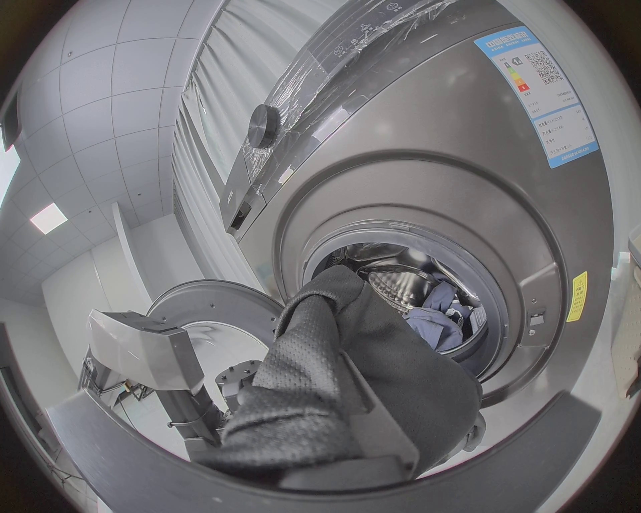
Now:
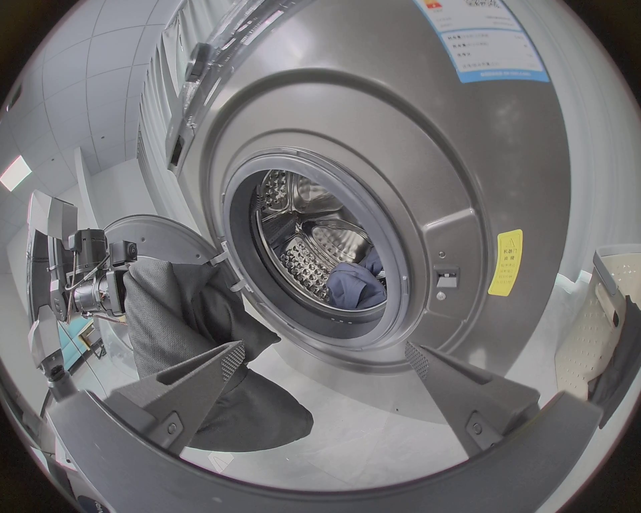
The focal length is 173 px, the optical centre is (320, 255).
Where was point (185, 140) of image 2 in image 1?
[253, 206]
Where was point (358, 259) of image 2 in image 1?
[419, 299]
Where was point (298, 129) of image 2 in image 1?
[403, 204]
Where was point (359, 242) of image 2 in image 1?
[414, 281]
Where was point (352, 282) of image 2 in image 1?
[430, 327]
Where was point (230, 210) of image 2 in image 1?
[312, 275]
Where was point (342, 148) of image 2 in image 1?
[451, 223]
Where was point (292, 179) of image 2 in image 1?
hidden
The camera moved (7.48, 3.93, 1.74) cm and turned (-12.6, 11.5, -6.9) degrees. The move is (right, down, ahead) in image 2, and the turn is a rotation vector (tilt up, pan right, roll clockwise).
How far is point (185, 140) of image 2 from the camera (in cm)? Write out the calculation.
Match in image 1: (253, 206)
Lens distortion: too large to triangulate
Estimated depth ≈ 21.7 cm
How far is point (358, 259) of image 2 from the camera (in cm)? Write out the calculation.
Match in image 1: (419, 299)
Lens distortion: too large to triangulate
Estimated depth ≈ 58.8 cm
